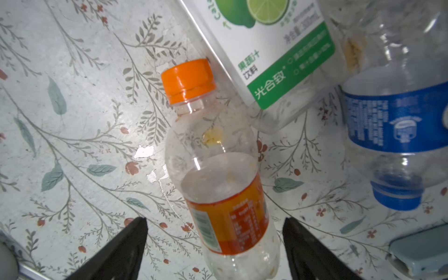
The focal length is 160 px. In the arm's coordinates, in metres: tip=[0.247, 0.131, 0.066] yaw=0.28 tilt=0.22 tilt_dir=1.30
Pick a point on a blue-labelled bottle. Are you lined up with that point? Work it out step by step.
Blue-labelled bottle: at (397, 126)
Spot straight below the gripper: (214, 226)
Gap right in the picture ≈ 0.118 m
Gap up in the picture ≈ 0.052 m
Picture right, in the arm's axes = (cos(yaw), sin(yaw)) = (cos(0.28), sin(0.28)) = (0.961, 0.276)
Picture up, in the arm's axes = (-sin(yaw), cos(yaw)) = (-0.276, 0.961)
Move = gap right × picture right + gap up × picture up = 0.118 × (0.961, 0.276) + 0.052 × (-0.276, 0.961) = (0.099, 0.083) m
New position = tip + move = (0.247, 0.131) + (0.099, 0.083) = (0.346, 0.214) m
Distance to move = √(0.099² + 0.083²) = 0.129 m
Lined up (within 0.02 m)? 0.129 ≥ 0.02, so no
